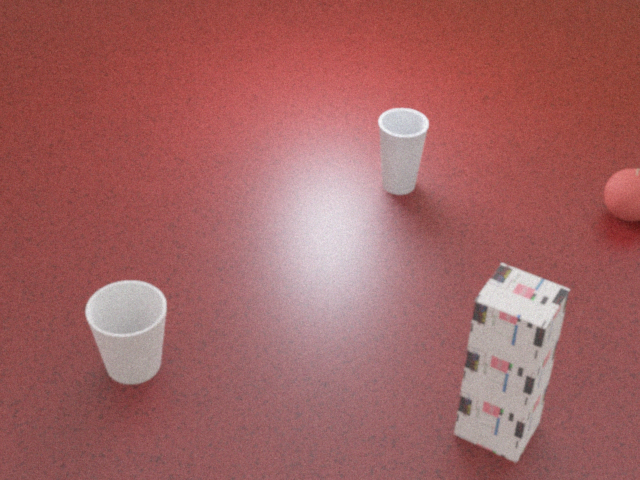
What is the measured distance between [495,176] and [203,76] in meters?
0.521

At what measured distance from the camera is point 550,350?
3.822 feet

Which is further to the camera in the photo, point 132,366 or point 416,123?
point 416,123

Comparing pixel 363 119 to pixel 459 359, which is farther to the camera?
pixel 363 119

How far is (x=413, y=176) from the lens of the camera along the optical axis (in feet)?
5.176

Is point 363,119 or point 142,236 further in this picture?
point 363,119

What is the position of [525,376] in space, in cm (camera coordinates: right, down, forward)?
(21.3, 14.2, 114.5)

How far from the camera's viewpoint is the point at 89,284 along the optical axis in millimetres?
1436

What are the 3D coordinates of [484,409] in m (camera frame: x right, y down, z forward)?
(0.180, 0.185, 1.208)

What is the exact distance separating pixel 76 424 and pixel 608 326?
2.182 ft

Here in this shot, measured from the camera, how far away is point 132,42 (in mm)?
1898

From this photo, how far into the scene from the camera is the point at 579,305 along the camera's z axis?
1425 mm

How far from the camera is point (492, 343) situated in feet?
3.750

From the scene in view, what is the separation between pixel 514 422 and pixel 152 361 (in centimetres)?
42.2

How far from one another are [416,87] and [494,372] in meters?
0.752

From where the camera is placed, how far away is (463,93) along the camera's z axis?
70.80 inches

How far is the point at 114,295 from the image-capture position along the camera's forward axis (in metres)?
1.305
